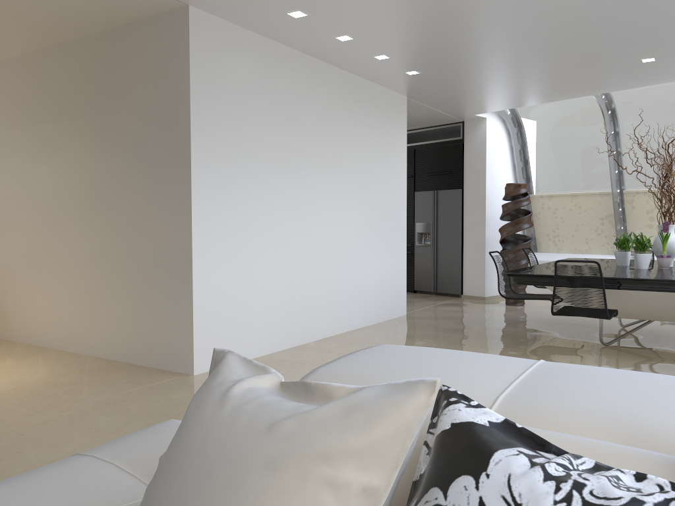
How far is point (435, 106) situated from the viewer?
836 cm

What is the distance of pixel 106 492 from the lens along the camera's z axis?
61.1 inches

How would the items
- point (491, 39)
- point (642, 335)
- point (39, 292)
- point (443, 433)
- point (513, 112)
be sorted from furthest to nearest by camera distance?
point (513, 112) → point (642, 335) → point (39, 292) → point (491, 39) → point (443, 433)

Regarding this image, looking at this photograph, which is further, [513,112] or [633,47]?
[513,112]

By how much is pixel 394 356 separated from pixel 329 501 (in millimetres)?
723

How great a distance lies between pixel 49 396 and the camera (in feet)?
13.4

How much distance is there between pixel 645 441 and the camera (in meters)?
0.96

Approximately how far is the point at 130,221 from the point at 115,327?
956mm

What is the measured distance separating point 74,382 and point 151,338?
0.69 meters

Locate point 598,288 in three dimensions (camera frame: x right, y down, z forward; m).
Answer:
(2.21, 0.30, 4.93)

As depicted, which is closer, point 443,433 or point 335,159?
point 443,433

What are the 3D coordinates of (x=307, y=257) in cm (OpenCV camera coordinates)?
(-30, 4, 592)

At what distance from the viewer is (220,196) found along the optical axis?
15.9 ft

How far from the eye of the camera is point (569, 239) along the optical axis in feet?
31.9

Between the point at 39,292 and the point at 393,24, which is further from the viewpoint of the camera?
the point at 39,292

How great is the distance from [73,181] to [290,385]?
16.6 feet

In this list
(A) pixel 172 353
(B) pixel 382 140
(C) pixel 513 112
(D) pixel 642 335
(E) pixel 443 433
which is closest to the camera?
(E) pixel 443 433

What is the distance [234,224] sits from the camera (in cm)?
501

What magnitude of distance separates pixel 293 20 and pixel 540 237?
673cm

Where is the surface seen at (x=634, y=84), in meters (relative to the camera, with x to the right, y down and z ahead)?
(3.61, -2.05, 7.10)

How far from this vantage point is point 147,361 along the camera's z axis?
495 cm

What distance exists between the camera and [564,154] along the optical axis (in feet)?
30.9

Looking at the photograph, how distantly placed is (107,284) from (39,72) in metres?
2.23
